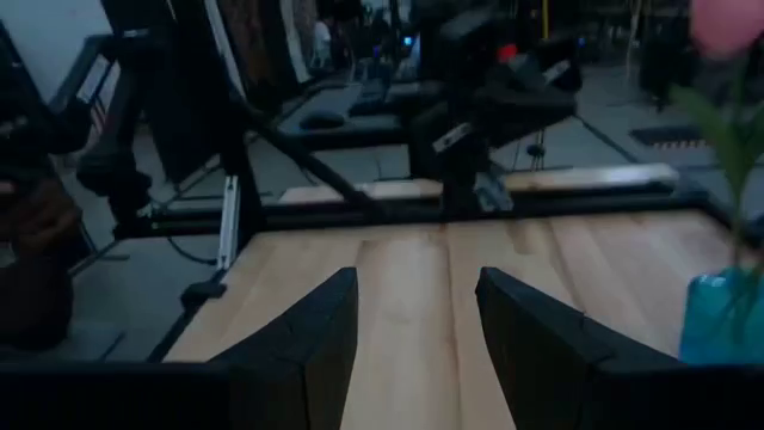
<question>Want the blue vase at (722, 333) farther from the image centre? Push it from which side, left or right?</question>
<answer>Left</answer>
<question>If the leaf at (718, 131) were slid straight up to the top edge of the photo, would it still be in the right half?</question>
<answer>Yes</answer>
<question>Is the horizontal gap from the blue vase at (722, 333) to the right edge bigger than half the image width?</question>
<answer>No</answer>
